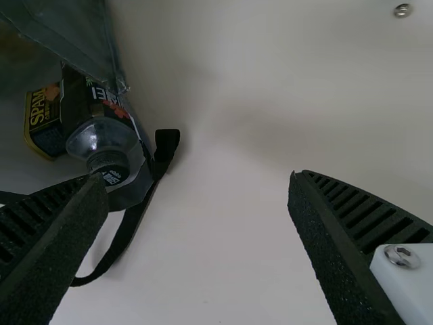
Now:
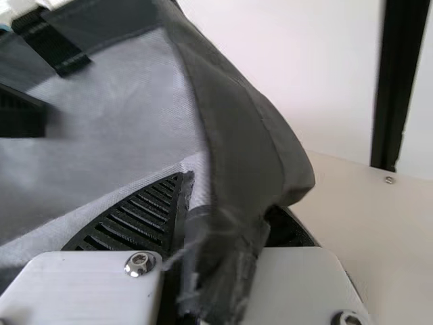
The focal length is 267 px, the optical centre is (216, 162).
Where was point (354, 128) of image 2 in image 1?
out of view
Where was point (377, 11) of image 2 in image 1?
out of view
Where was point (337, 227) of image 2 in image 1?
[297, 107]
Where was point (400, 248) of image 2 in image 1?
[400, 134]
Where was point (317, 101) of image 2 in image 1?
out of view
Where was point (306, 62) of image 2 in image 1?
out of view
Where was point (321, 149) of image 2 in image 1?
out of view
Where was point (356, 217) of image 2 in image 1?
[331, 86]
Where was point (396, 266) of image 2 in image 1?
[387, 165]
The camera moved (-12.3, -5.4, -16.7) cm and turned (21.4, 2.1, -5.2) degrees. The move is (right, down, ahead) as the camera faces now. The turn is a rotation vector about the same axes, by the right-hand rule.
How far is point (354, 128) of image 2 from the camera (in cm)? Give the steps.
Same point in image 1: out of view, so can't triangulate
Depth ≈ 42.4 cm
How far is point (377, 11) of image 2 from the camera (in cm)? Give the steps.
Same point in image 1: out of view, so can't triangulate
Depth ≈ 28.9 cm
